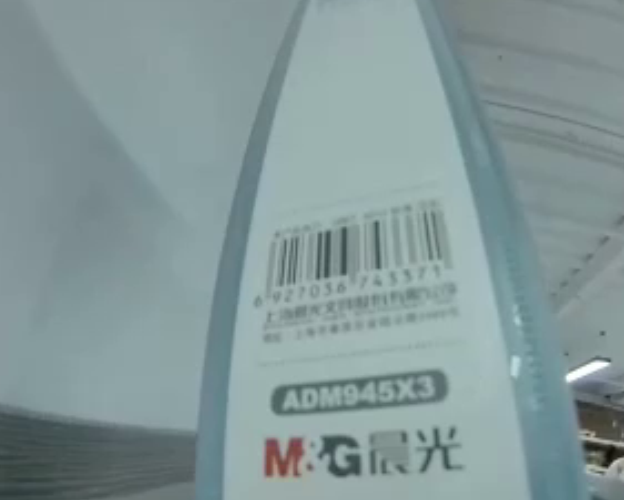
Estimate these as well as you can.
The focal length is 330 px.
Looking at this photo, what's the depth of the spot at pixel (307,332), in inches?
~2.8 inches
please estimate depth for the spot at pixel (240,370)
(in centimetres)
~7.5 centimetres
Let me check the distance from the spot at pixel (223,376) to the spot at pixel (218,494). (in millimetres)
~26 millimetres
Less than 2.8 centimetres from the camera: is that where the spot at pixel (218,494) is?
No
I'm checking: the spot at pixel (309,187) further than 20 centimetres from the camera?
No
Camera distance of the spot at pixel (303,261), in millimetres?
~82 millimetres
